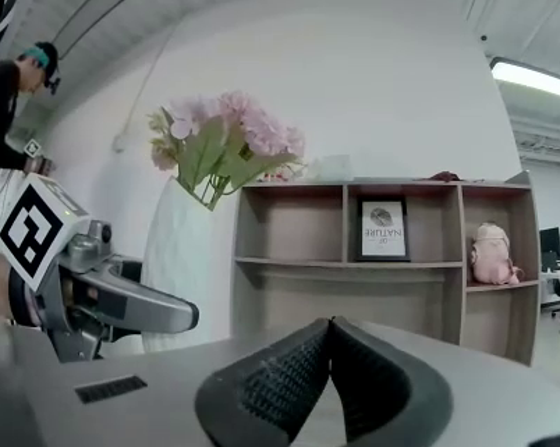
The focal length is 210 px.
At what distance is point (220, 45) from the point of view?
59.0 centimetres

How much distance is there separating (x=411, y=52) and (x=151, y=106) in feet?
2.80

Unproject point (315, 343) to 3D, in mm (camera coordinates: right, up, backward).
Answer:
(15, -59, -96)

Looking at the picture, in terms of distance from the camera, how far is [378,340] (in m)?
0.08

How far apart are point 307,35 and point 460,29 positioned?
1.865 ft

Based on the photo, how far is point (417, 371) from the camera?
55mm

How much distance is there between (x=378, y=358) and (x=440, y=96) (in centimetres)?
62.9

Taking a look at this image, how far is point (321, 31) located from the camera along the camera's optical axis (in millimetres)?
508

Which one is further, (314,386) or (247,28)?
(247,28)

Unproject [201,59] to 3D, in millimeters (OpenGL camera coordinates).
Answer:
(-295, 546, -599)

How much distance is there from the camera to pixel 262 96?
1.707 feet

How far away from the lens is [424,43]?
1.359 feet

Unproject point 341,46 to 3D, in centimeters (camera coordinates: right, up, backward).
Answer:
(16.0, 52.8, -48.3)

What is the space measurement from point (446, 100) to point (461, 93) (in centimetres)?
6.6

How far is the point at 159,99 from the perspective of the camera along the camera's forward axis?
2.032 ft

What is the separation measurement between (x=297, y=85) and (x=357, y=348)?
597 millimetres

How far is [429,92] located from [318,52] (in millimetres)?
344

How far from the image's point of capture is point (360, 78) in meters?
0.46

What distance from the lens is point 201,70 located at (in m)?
0.59
